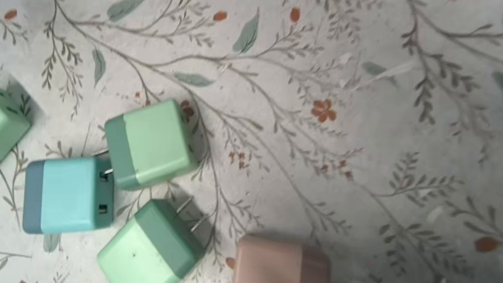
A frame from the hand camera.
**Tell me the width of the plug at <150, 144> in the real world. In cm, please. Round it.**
5 centimeters

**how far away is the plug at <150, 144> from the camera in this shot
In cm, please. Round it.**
17 centimeters

